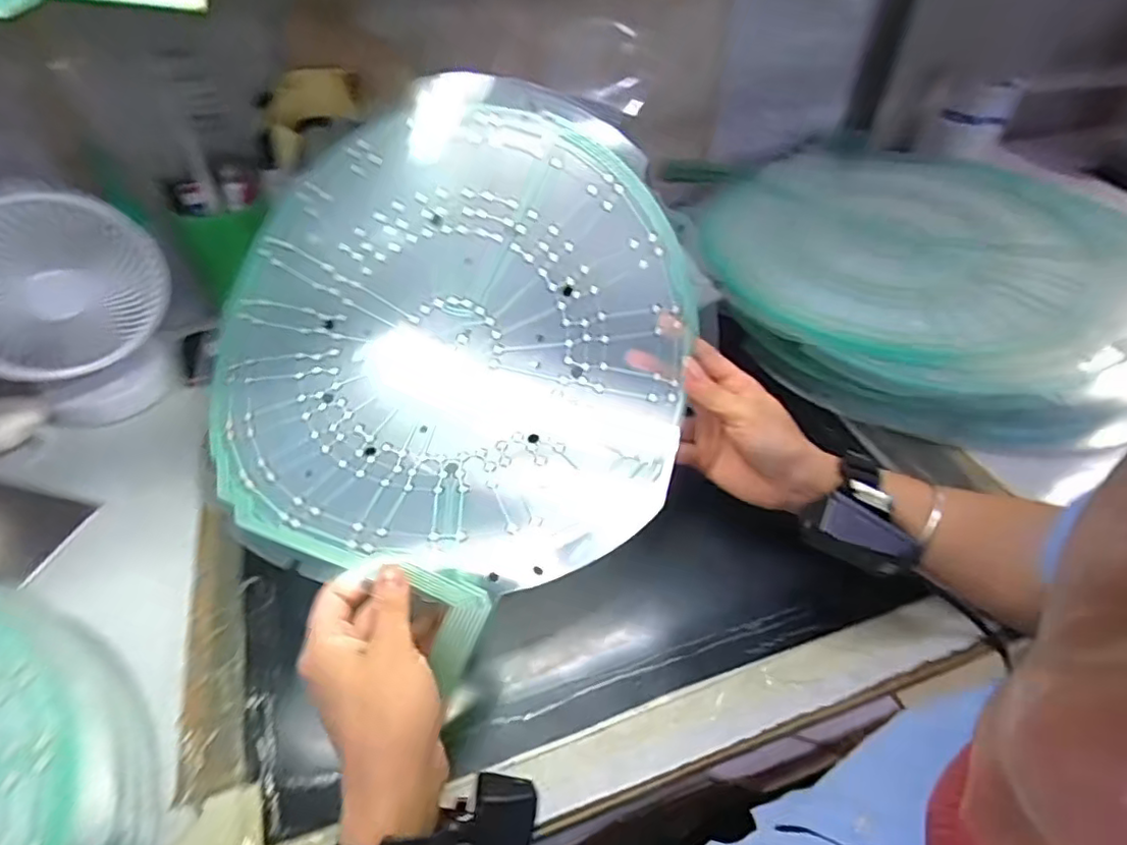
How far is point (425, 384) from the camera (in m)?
0.396
